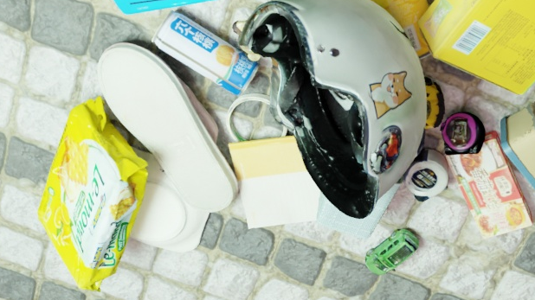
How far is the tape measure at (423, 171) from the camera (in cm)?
110.6
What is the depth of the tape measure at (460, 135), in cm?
105.5
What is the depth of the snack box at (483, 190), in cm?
111.0
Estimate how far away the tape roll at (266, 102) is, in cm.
110.2
